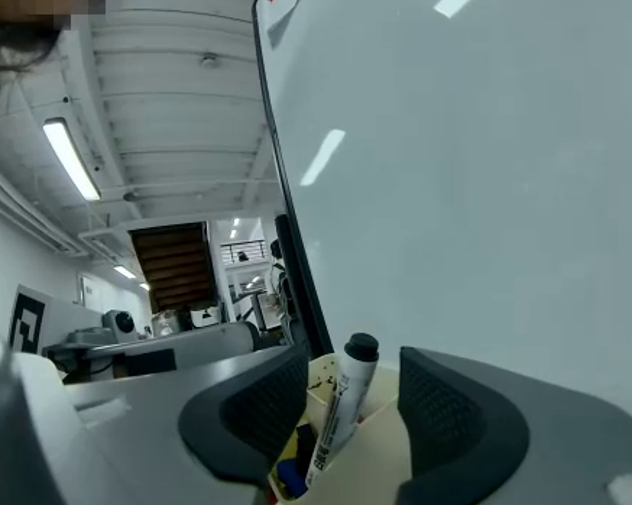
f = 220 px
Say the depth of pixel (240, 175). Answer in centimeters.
292.4

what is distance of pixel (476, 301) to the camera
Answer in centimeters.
8.2

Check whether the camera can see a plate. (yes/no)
No

